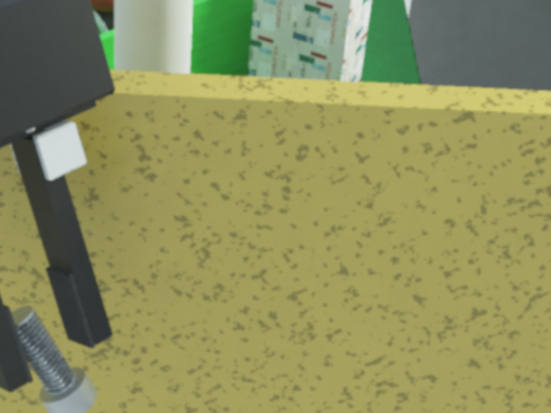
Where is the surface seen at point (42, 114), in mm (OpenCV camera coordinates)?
(-104, -41, 599)

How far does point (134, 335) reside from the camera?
2.458 feet

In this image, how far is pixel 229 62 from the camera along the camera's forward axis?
134.7 cm

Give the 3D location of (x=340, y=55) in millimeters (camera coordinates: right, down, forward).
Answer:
(62, -142, 1273)

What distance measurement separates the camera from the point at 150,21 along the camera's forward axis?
93.3 cm

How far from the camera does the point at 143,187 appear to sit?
68.3 cm

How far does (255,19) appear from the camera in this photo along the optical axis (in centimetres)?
129.1

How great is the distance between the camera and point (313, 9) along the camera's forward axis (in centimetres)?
125.7

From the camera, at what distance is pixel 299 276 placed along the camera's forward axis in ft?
2.376

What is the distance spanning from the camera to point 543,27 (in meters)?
1.463

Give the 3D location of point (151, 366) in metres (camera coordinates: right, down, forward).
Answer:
(-0.070, 0.090, 0.765)

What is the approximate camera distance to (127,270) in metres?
0.718
